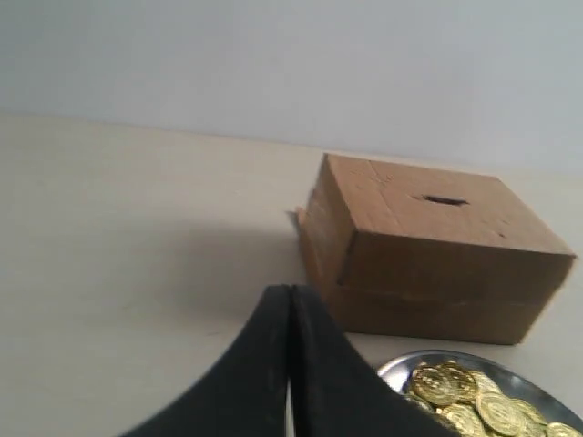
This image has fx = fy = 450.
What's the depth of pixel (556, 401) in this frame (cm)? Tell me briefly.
Maybe 35.1cm.
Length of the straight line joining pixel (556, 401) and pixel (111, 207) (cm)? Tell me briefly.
44.2cm
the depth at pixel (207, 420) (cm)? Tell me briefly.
I'd estimate 6.1cm.
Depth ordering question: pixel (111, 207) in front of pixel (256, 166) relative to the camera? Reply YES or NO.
YES
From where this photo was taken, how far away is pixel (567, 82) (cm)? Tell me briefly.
About 76.3cm.
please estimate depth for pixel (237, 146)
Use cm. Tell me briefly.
Depth: 67.4cm.
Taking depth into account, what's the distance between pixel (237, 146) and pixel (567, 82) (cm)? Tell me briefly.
Close to 56.7cm.
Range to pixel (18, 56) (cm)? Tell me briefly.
Maybe 58.0cm.
